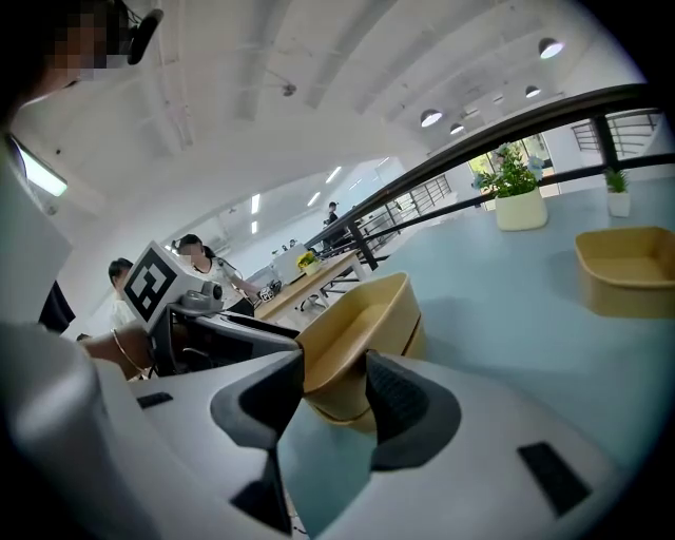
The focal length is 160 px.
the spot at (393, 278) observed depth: 0.17 meters
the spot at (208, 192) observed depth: 1.71 meters
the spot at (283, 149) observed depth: 2.23 meters
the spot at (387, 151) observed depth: 3.60 meters
